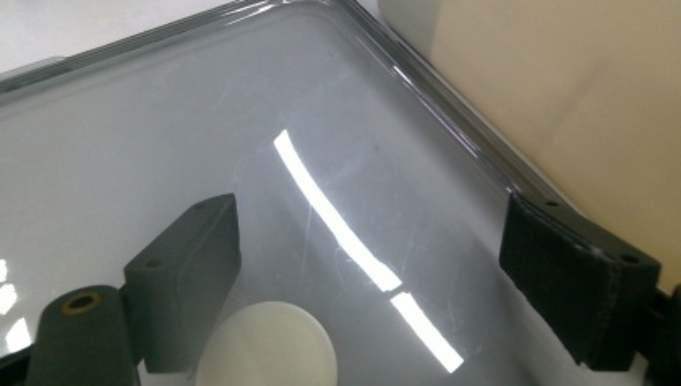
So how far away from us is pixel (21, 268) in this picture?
107 mm, roughly.
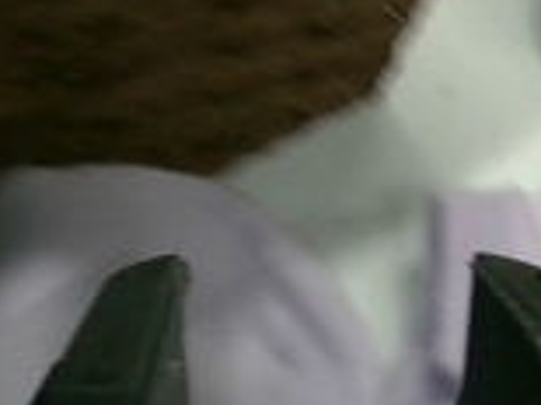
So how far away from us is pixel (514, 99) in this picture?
209 mm, roughly.
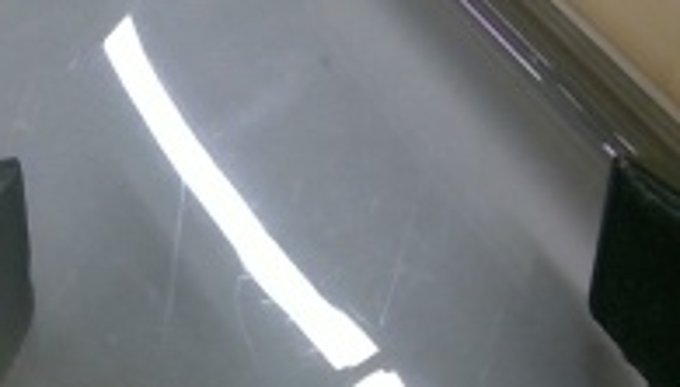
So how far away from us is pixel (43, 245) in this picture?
109 mm, roughly.
